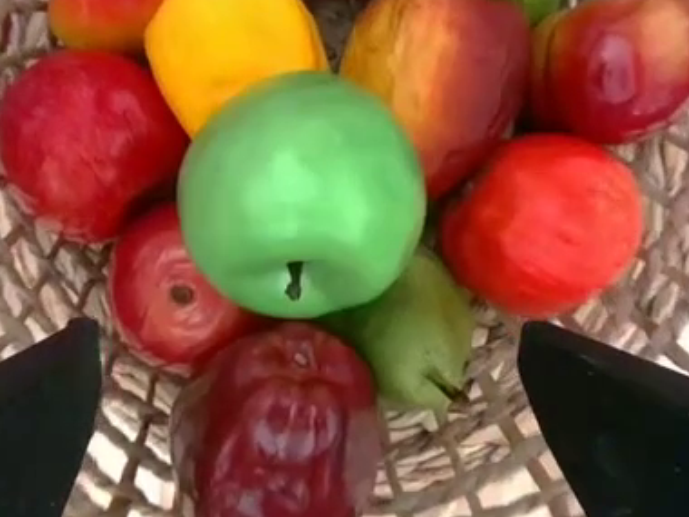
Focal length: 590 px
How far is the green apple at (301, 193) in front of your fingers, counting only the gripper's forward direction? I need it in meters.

0.072

